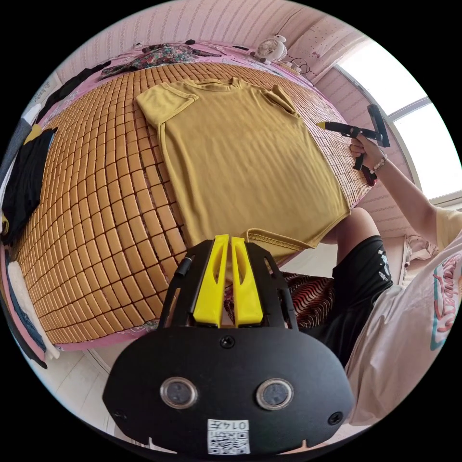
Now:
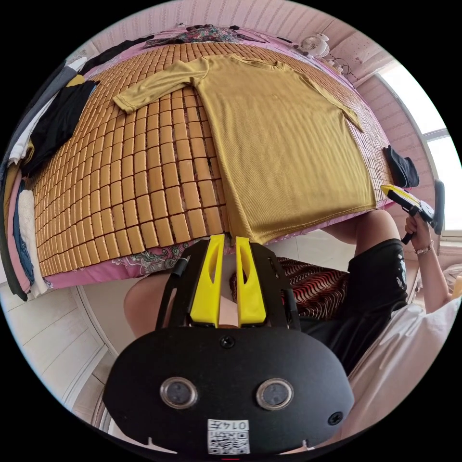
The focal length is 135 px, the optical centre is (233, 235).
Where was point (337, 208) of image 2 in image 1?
[310, 235]
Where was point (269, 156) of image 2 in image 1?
[237, 210]
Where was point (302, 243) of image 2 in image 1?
hidden
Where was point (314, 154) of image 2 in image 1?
[282, 187]
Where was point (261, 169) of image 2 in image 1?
[231, 228]
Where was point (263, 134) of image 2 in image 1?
[228, 183]
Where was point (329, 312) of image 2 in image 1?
[321, 320]
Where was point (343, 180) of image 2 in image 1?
[314, 203]
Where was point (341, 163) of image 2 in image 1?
[310, 185]
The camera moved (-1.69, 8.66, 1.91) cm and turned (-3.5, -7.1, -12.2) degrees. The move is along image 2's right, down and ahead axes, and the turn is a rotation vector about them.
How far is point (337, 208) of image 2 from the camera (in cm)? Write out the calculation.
Same point in image 1: (310, 235)
Lens distortion: too large to triangulate
Depth by eye ~ 24.8 cm
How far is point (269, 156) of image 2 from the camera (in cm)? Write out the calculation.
Same point in image 1: (237, 210)
Lens distortion: too large to triangulate
Depth by eye ~ 21.4 cm
